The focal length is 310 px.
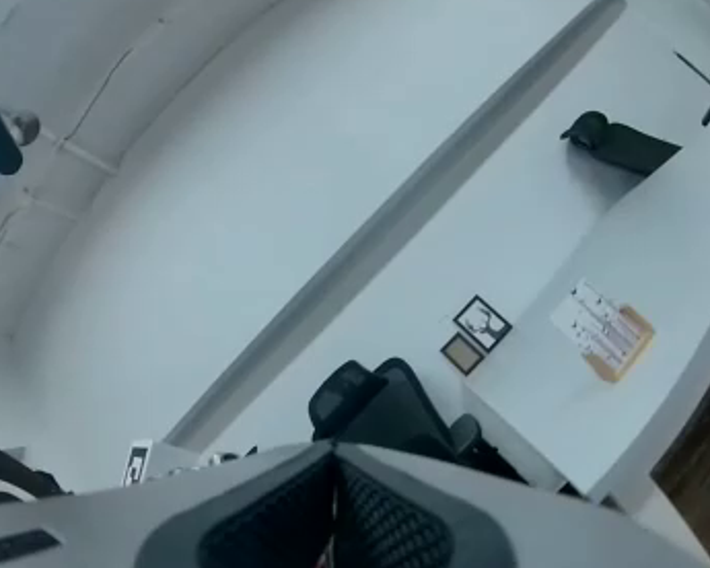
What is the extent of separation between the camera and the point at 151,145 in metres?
1.588

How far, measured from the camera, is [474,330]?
46.74 inches

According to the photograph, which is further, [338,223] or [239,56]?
[239,56]

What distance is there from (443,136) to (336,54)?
29.65 inches

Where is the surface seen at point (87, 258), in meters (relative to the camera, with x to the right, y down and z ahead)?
(-1.661, -0.176, 1.578)

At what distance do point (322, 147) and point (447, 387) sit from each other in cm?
116.3

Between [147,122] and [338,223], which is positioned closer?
[338,223]

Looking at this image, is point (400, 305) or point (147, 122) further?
point (147, 122)

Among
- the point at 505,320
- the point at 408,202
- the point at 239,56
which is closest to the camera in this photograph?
the point at 505,320

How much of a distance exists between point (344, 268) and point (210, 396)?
84.5cm

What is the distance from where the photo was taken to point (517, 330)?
103.7 centimetres

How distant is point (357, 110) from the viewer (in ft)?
4.350

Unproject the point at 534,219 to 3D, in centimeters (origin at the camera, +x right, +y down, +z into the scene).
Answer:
(76.3, -28.1, 121.7)

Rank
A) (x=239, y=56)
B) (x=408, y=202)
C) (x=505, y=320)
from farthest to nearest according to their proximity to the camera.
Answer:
(x=239, y=56)
(x=408, y=202)
(x=505, y=320)

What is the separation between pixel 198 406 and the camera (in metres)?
1.278

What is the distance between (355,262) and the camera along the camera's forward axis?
1346 millimetres

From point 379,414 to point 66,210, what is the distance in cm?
212.3

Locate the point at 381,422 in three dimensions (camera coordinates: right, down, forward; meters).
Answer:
(0.099, 0.507, 1.070)

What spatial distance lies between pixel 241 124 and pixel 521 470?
73.32 inches

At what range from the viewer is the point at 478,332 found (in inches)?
46.54

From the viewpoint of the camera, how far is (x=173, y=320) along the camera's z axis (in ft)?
4.445

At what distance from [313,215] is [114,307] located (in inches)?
48.93

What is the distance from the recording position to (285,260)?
1.278m
